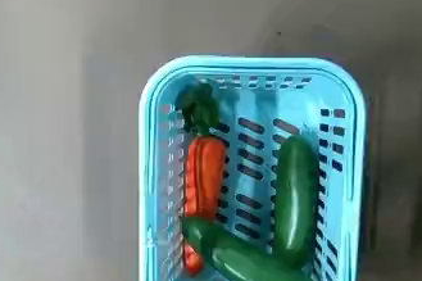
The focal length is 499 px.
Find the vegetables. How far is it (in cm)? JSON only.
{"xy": [294, 202], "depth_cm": 55.3}
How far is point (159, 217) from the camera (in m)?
0.473
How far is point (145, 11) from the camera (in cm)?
56.9
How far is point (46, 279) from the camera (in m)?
0.621
